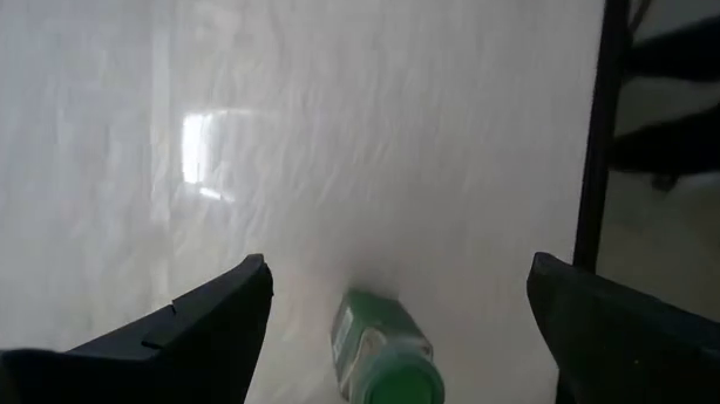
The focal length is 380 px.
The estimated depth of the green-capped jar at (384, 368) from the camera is 18.7 cm.
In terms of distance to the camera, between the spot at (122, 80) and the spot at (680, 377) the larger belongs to the spot at (122, 80).
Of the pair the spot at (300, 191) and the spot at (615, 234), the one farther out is the spot at (615, 234).
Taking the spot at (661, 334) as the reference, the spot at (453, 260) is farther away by 23.2 cm.
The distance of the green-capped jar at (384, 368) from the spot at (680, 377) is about 14.4 cm.
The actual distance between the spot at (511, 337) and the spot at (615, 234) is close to 12.4 cm.
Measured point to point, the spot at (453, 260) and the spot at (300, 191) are 12.8 cm apart.
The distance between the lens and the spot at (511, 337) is 30.8 cm.
